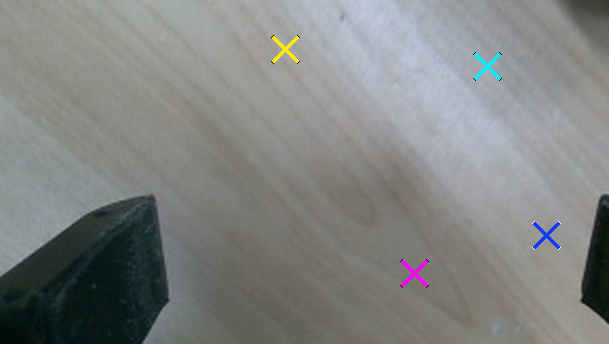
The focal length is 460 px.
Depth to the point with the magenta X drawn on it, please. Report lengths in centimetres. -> approximately 13.4 cm
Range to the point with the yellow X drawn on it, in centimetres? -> approximately 12.4 cm
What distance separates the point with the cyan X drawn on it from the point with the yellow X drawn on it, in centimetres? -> approximately 5.7 cm
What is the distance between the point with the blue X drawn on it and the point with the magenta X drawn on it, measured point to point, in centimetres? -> approximately 4.4 cm
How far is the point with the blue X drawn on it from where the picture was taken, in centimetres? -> approximately 13.6 cm
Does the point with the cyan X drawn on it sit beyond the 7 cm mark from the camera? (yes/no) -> yes
